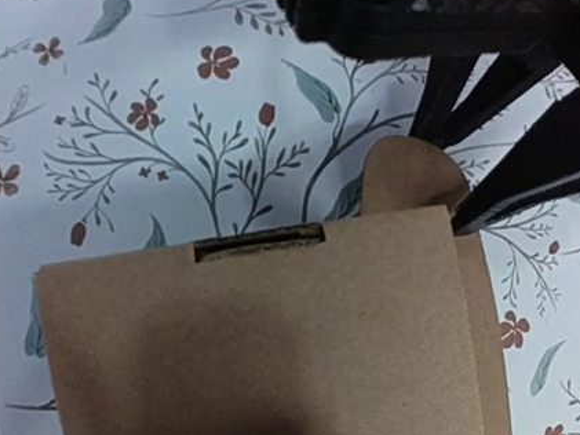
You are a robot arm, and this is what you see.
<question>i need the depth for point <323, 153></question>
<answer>181 mm, roughly.</answer>
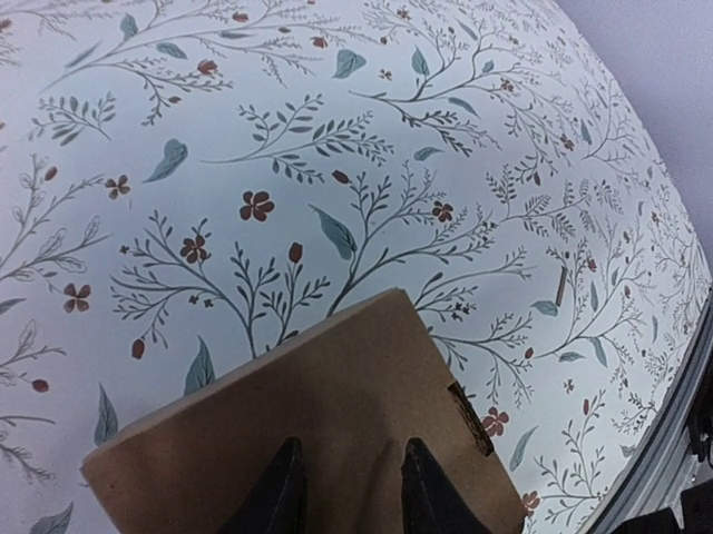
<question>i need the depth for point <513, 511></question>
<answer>106 mm, roughly.</answer>
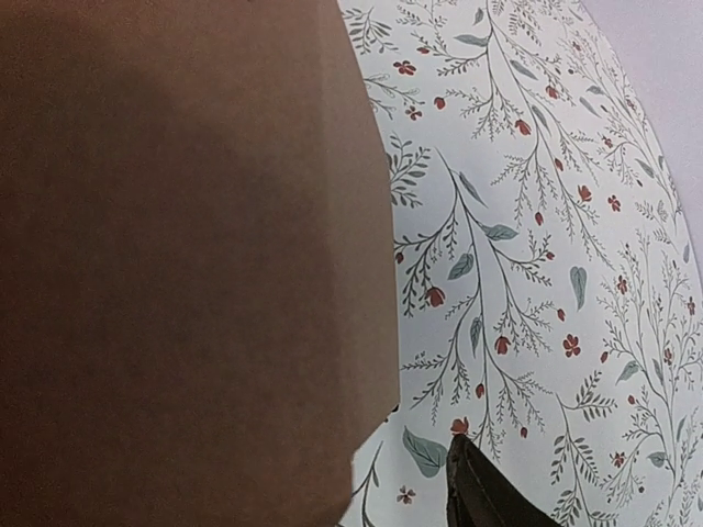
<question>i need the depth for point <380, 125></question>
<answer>237 mm, roughly.</answer>
